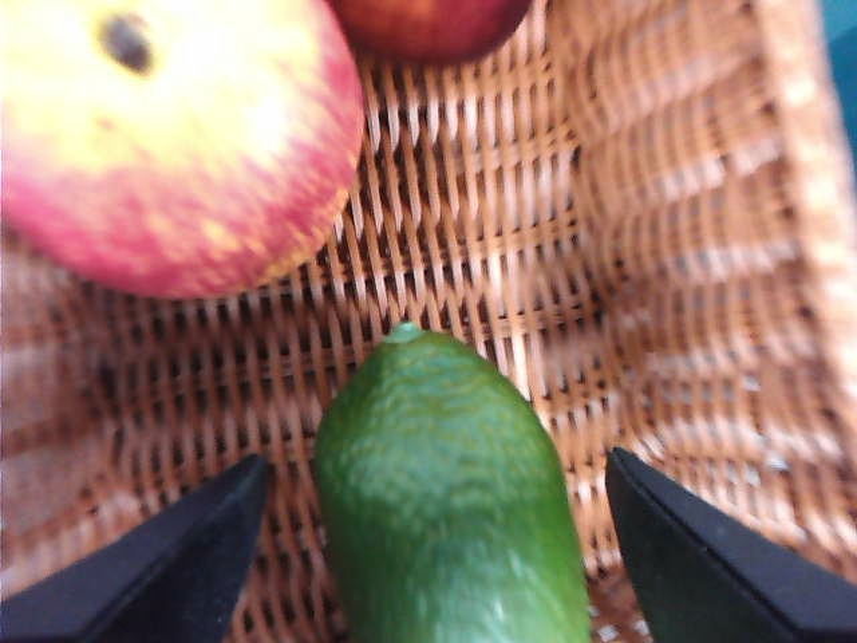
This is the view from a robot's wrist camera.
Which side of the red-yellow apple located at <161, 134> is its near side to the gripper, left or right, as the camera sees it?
Right.

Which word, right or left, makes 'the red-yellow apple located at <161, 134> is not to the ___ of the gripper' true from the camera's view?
Right.

